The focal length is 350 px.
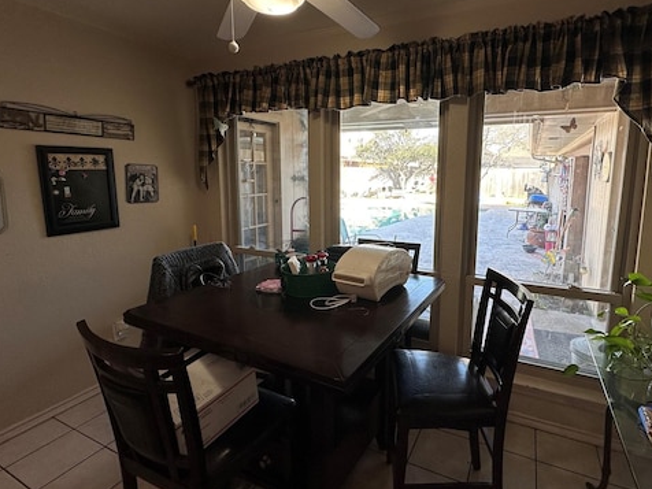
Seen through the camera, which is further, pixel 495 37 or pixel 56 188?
pixel 56 188

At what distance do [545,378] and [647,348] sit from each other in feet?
2.84

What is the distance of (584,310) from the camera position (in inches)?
74.7

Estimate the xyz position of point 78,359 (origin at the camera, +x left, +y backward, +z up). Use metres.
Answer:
(1.61, -2.60, -0.74)

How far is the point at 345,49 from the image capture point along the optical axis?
7.39 ft

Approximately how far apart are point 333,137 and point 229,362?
1.68m

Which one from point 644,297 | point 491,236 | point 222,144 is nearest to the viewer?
point 644,297

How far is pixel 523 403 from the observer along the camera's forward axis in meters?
2.03

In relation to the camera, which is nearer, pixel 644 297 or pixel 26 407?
pixel 644 297

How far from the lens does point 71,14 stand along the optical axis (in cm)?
224

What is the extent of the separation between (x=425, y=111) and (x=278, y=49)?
1.20 m

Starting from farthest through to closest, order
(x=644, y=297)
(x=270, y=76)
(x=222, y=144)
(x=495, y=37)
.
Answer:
(x=222, y=144), (x=270, y=76), (x=495, y=37), (x=644, y=297)

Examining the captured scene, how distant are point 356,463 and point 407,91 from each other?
201 centimetres

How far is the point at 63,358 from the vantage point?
8.25 ft

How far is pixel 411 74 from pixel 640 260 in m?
1.57

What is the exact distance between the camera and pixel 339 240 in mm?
2642

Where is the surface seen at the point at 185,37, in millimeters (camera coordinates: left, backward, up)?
(978, -2530, 1478)

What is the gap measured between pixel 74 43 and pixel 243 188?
1.41 meters

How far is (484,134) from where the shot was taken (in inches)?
79.0

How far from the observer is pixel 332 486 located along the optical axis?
56.7 inches

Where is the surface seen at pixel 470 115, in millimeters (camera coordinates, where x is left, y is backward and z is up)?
(-873, -1969, 775)

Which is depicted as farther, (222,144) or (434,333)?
(222,144)

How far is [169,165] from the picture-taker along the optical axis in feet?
9.69
